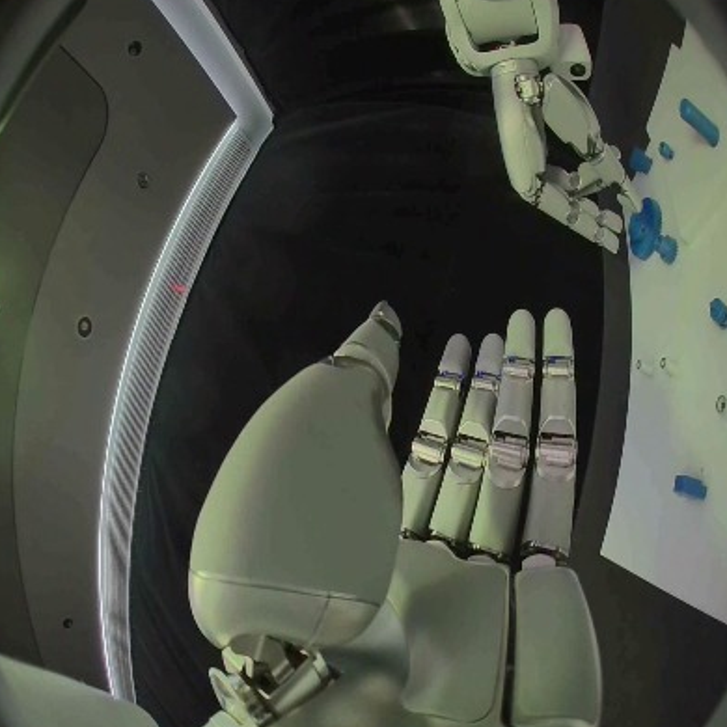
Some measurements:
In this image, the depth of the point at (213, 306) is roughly 0.937 meters.
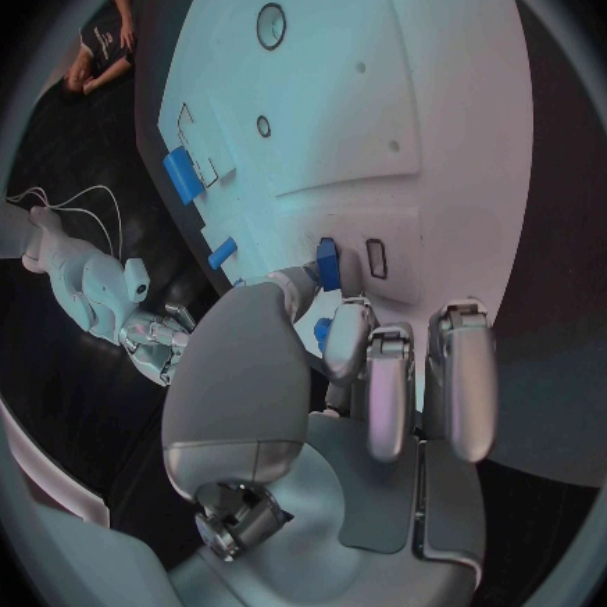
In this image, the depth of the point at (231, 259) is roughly 0.260 meters.
